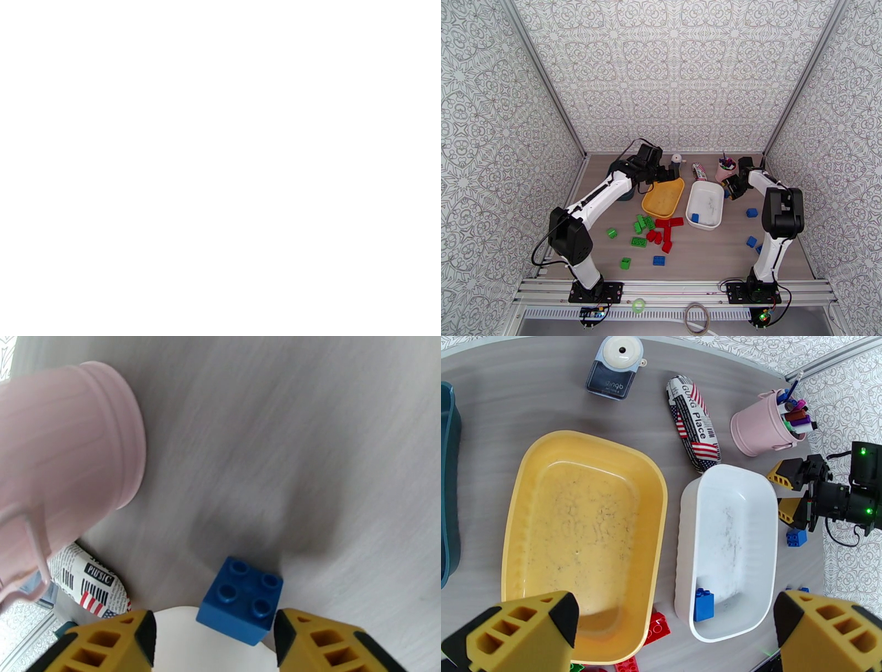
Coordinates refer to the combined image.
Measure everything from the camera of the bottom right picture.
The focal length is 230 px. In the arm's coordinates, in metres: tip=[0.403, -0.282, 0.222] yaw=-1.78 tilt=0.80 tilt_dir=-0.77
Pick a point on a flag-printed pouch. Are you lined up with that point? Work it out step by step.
Flag-printed pouch: pixel (695, 424)
Spot straight below the gripper: (589, 563)
Gap right in the image ≈ 0.131 m
Gap up in the image ≈ 0.196 m
Image right, in the arm's axes = (cos(yaw), sin(yaw)) = (cos(-1.78), sin(-1.78)) = (-0.208, -0.978)
Image up, in the arm's axes = (-sin(yaw), cos(yaw)) = (0.978, -0.208)
Move = gap right × image right + gap up × image up = 0.131 × (-0.208, -0.978) + 0.196 × (0.978, -0.208) = (0.164, -0.169) m
Target = tip + move = (0.403, -0.282) + (0.164, -0.169) = (0.567, -0.451) m
Length of the move = √(0.164² + (-0.169)²) = 0.235 m
Lined up (within 0.02 m)? 0.235 ≥ 0.02, so no
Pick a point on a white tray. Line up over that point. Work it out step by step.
White tray: pixel (766, 502)
Spot straight below the gripper: (589, 563)
Gap right in the image ≈ 0.264 m
Gap up in the image ≈ 0.090 m
Image right, in the arm's axes = (cos(yaw), sin(yaw)) = (cos(-1.78), sin(-1.78)) = (-0.208, -0.978)
Image up, in the arm's axes = (-sin(yaw), cos(yaw)) = (0.978, -0.208)
Move = gap right × image right + gap up × image up = 0.264 × (-0.208, -0.978) + 0.090 × (0.978, -0.208) = (0.033, -0.277) m
Target = tip + move = (0.403, -0.282) + (0.033, -0.277) = (0.436, -0.559) m
Length of the move = √(0.033² + (-0.277)²) = 0.279 m
Lined up before the move (within 0.02 m)? 0.279 ≥ 0.02, so no
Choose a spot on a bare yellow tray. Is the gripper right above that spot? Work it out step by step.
Bare yellow tray: pixel (653, 479)
Spot straight below the gripper: (589, 563)
Gap right in the image ≈ 0.061 m
Gap up in the image ≈ 0.099 m
Image right, in the arm's axes = (cos(yaw), sin(yaw)) = (cos(-1.78), sin(-1.78)) = (-0.208, -0.978)
Image up, in the arm's axes = (-sin(yaw), cos(yaw)) = (0.978, -0.208)
Move = gap right × image right + gap up × image up = 0.061 × (-0.208, -0.978) + 0.099 × (0.978, -0.208) = (0.084, -0.080) m
Target = tip + move = (0.403, -0.282) + (0.084, -0.080) = (0.487, -0.362) m
Length of the move = √(0.084² + (-0.080)²) = 0.116 m
Lined up (within 0.02 m)? 0.116 ≥ 0.02, so no
